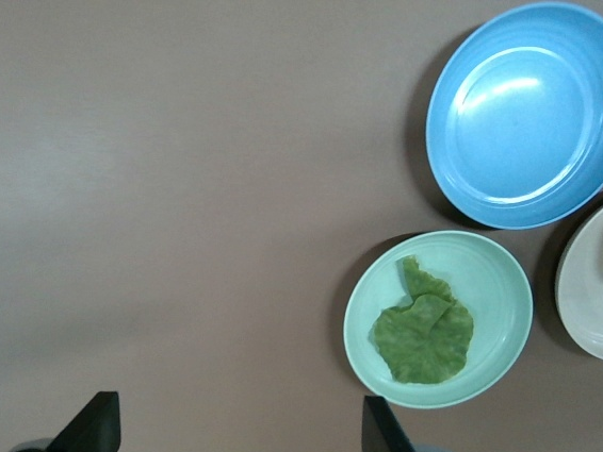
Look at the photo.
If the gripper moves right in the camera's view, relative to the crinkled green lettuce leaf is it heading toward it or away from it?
toward it
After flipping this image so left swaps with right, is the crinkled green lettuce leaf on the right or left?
left
